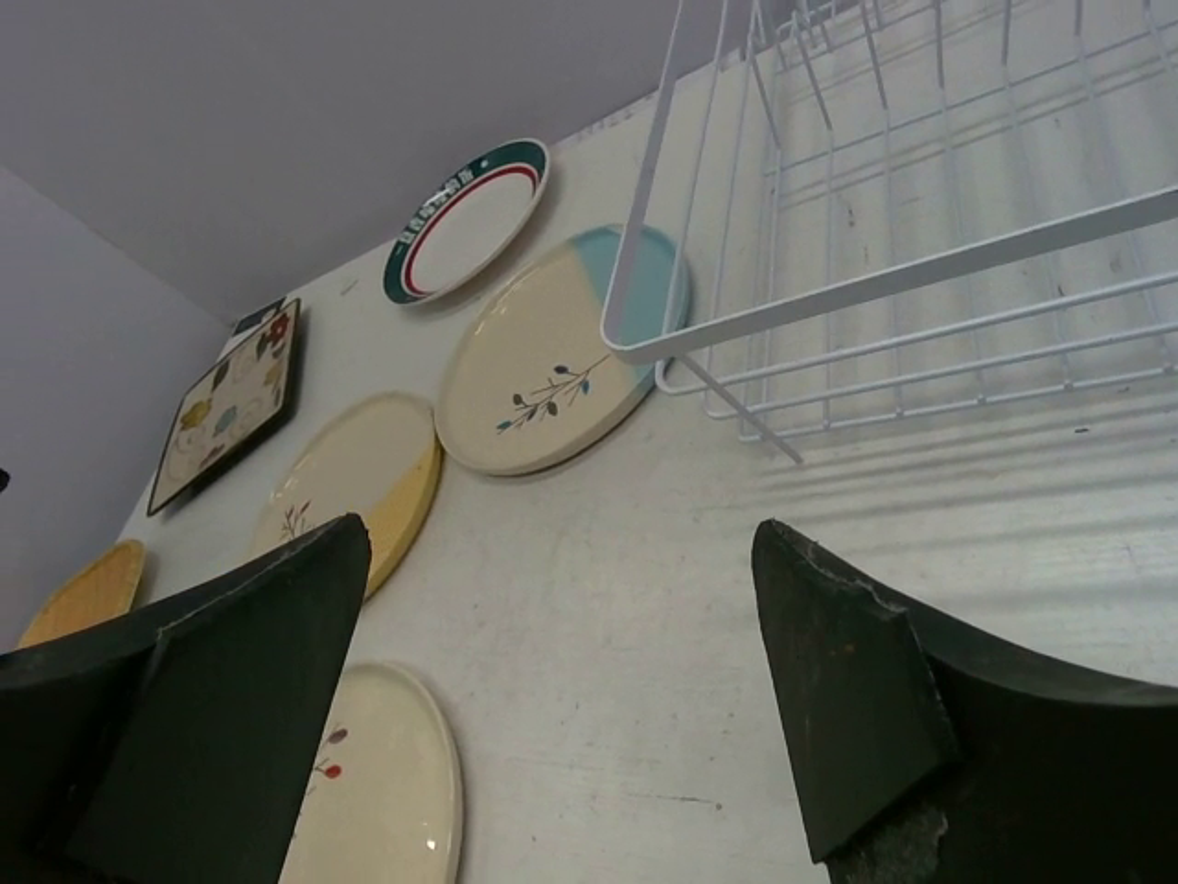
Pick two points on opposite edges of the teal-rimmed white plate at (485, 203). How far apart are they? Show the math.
Physical span: about 20.0 cm
Edges: (388, 296), (546, 147)
Span in pixels = sqrt((546 - 388)^2 + (296 - 147)^2) = 217 px
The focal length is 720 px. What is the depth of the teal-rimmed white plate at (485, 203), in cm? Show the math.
Distance from the camera = focal length * physical span / span in pixels = 720 * 20.0 / 217 = 66.4 cm
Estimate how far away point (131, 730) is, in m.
0.07
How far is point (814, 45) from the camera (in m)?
0.53
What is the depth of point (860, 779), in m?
0.09
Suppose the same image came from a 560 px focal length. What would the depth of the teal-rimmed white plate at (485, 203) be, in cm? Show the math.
Distance from the camera = focal length * physical span / span in pixels = 560 * 20.0 / 217 = 51.6 cm
